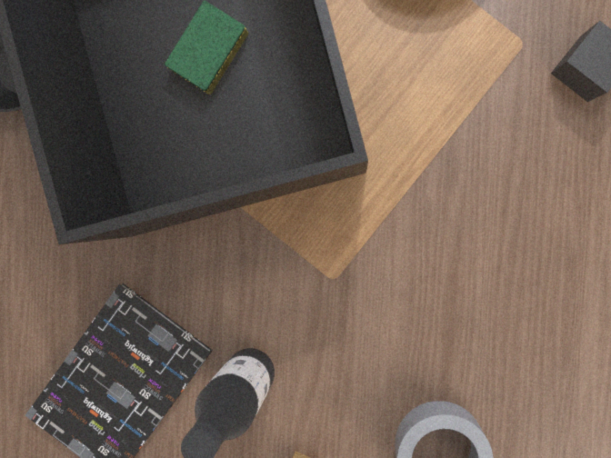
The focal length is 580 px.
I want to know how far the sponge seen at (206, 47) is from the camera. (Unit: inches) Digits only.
26.8
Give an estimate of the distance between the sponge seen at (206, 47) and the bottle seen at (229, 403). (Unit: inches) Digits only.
15.6
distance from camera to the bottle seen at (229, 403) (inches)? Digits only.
21.7
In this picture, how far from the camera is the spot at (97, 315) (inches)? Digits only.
28.4
